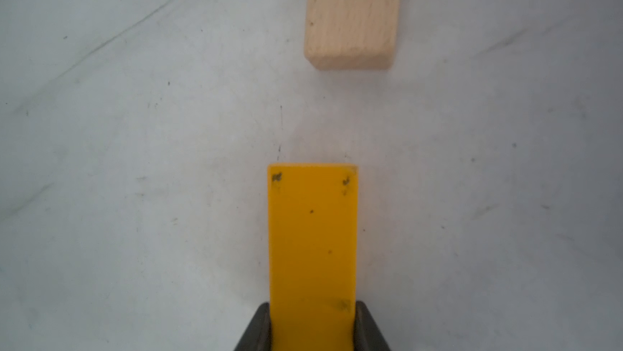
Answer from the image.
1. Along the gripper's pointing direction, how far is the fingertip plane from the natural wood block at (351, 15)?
about 2.3 centimetres
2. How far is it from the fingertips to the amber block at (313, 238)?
about 3.6 centimetres
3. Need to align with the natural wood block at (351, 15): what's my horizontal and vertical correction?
right 1.1 centimetres, then up 9.6 centimetres
